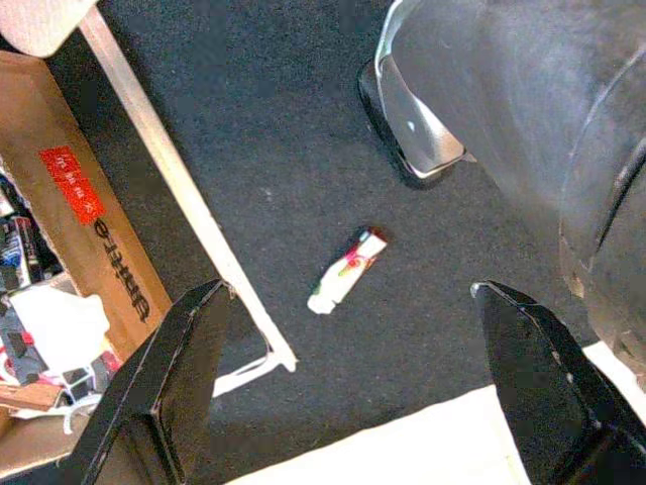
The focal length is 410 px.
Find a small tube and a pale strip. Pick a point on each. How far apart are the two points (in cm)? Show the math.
Small tube: pixel (347, 271), depth ≈ 61.4 cm
Pale strip: pixel (182, 203), depth ≈ 60.6 cm
Offset across the image ≈ 26.2 cm
Depth offset = 61.4 - 60.6 = 0.8 cm
Straight-line distance = √(offset across the image² + depth offset²) = √(26.2² + 0.8²) = 26.2 cm
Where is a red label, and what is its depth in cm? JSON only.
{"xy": [73, 184], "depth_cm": 49.6}
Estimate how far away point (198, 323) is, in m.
0.086
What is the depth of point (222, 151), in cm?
58.3
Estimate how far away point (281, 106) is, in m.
0.565
